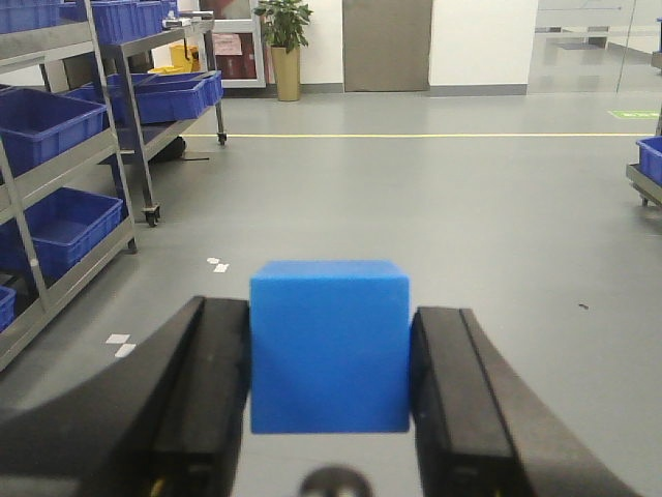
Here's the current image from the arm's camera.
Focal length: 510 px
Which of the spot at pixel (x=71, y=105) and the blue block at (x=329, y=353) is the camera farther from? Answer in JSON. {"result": "spot at pixel (x=71, y=105)"}
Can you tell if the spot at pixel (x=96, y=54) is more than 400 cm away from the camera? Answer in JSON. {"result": false}
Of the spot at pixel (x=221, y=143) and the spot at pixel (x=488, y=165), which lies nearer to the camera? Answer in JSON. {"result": "spot at pixel (x=488, y=165)"}
